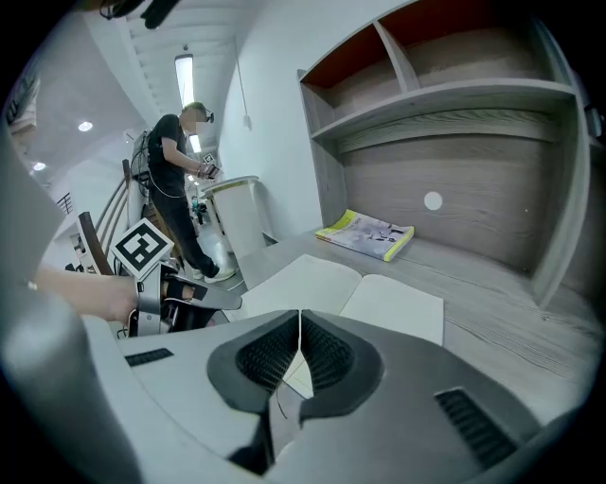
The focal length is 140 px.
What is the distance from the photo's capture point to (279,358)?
0.252 ft

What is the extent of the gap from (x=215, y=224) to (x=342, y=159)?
175.2 cm

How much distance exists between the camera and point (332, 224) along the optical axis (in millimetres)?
547

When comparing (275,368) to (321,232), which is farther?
(321,232)

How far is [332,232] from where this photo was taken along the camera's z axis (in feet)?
1.591

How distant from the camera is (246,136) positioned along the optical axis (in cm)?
138.5

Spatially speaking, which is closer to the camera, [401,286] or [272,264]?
[401,286]

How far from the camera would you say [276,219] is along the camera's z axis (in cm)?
143.3

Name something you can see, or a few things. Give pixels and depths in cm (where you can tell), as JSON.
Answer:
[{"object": "person", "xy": [181, 162]}, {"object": "notebook", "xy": [349, 294], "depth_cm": 23.6}]

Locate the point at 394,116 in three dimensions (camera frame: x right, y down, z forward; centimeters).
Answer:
(22.9, -30.3, 25.5)

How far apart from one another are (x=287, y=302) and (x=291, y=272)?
0.314ft

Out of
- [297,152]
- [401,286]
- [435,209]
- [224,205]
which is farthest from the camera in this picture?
[224,205]

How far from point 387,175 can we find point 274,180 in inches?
39.08

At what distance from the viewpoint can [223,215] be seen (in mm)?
1084

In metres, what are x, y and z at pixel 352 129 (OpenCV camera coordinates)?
(0.155, -0.333, 0.365)

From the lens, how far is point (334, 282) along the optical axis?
0.275 meters

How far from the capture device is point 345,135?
0.423m

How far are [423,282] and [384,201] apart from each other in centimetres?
30.3
